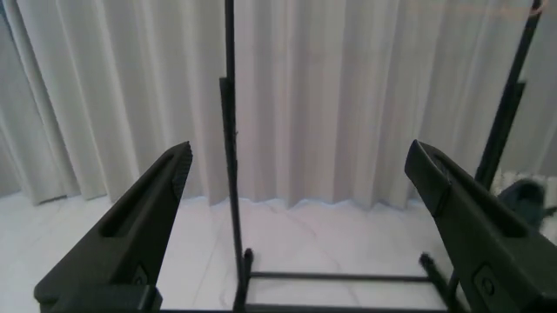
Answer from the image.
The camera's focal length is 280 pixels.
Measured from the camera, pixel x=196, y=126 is 4.7 feet away.
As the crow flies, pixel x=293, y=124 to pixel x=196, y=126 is 1.6 feet.
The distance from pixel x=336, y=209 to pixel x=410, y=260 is 1.4 feet.
